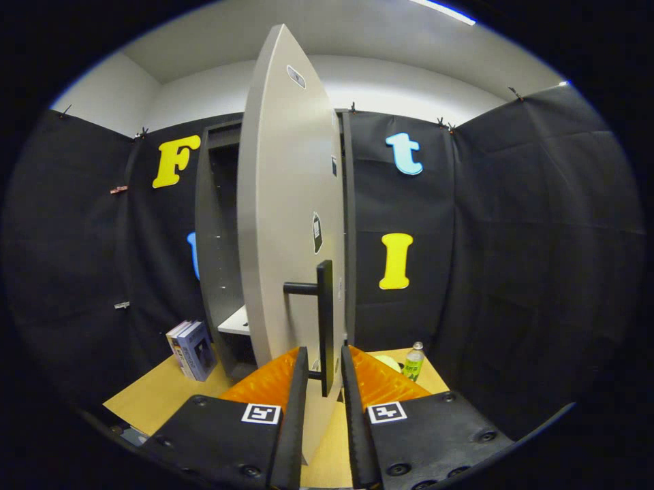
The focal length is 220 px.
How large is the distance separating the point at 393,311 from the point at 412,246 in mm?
369

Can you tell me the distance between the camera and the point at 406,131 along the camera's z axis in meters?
0.951

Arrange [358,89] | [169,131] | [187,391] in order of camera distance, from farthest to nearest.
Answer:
[358,89]
[169,131]
[187,391]

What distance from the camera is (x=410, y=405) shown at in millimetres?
59

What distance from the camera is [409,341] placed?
1038 millimetres

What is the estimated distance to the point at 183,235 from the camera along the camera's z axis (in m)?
0.817

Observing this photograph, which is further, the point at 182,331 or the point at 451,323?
the point at 451,323

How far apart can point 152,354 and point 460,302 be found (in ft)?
5.270

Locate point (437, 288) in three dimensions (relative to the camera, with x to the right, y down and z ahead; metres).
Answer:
(0.564, 0.251, 1.018)

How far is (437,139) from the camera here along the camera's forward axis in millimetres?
960

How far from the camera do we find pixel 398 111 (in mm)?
952

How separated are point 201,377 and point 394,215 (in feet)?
3.564

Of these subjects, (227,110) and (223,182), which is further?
(227,110)

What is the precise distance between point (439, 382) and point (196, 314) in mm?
1027

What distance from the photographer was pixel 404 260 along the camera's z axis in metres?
0.989

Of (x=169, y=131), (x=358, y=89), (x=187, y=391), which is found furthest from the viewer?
(x=358, y=89)

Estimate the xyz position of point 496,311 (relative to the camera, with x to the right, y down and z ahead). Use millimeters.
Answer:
(731, 318, 717)

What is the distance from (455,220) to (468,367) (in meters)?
0.865

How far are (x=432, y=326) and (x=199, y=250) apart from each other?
115.8cm

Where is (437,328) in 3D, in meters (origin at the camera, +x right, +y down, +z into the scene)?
(0.609, 0.521, 1.045)

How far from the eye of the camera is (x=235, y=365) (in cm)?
54.3

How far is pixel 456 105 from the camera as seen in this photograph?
3.023 feet

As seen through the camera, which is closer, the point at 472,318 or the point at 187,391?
the point at 187,391
